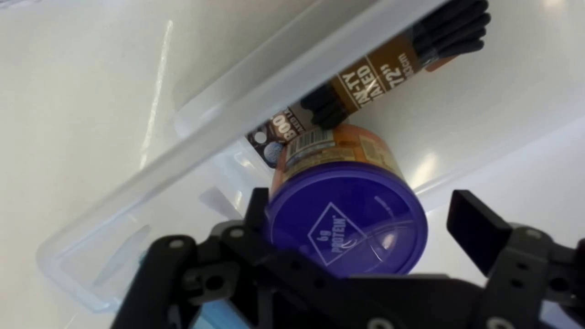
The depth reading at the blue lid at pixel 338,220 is 0.18 m.
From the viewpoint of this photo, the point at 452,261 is 0.28 m away.
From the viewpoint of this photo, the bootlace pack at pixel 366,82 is 0.20 m away.
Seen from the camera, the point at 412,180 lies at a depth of 0.25 m.
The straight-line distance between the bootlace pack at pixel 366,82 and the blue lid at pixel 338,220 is 0.08 m.
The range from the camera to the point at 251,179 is 0.26 m.
